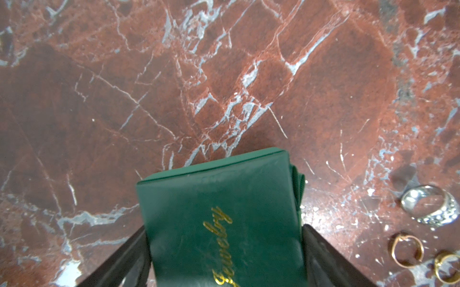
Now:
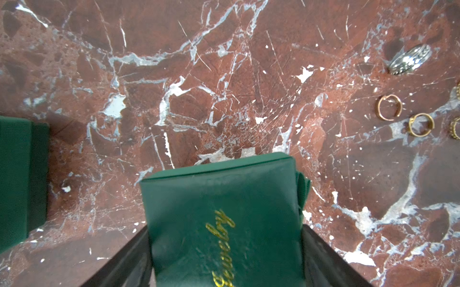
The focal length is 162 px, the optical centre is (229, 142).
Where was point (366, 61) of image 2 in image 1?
[370, 194]
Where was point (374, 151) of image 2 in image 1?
out of view
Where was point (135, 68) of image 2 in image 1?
[89, 229]
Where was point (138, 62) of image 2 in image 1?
[92, 221]
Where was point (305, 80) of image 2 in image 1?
hidden
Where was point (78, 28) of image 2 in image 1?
[21, 189]
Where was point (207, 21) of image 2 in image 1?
[170, 167]
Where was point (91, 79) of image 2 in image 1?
[40, 245]
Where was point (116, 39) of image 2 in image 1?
[65, 198]
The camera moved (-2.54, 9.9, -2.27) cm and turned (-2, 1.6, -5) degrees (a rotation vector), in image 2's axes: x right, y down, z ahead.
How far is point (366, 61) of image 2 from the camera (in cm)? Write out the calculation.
Same point in image 1: (370, 194)
Lens distortion: small
With the camera's turn undone = (370, 194) rotated by (2, -1.6, 5) degrees = (356, 198)
Shift in y = 198 - 61 = 137 px
Pixels from centre = 198 - 142 = 56 px
Depth = (focal length × move down - pixels from centre × move ahead) / shift = (162 × 9.9 - 56 × (-2.27)) / 137 = (1603.8 - (-127.12)) / 137 = 1730.92 / 137 = 12.6 cm
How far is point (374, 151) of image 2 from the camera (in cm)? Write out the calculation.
Same point in image 1: out of view, so can't triangulate
Estimated depth ≈ 13.7 cm
